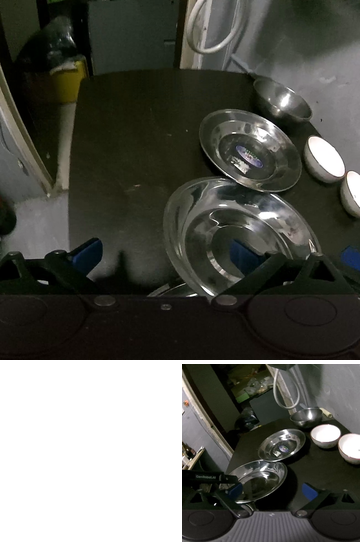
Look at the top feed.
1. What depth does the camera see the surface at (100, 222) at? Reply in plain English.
The surface at (100, 222) appears at a camera distance of 20.0 cm.
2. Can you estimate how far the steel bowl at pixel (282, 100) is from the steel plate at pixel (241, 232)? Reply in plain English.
The estimated distance from the steel bowl at pixel (282, 100) to the steel plate at pixel (241, 232) is 30.1 cm.
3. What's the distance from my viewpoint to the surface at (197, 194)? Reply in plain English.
The distance from the camera to the surface at (197, 194) is 20.1 cm.
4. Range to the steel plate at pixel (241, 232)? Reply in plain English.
From the viewpoint of this photo, the steel plate at pixel (241, 232) is 20.2 cm away.
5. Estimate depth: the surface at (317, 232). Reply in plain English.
Relative to the camera, the surface at (317, 232) sits at a depth of 23.1 cm.
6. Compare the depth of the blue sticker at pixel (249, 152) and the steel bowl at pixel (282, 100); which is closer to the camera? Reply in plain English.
Of the blue sticker at pixel (249, 152) and the steel bowl at pixel (282, 100), the one in front from the camera's view is the blue sticker.
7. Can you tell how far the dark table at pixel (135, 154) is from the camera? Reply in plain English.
The dark table at pixel (135, 154) is at a depth of 25.8 cm.
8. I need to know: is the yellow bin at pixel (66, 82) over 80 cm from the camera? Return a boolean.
True
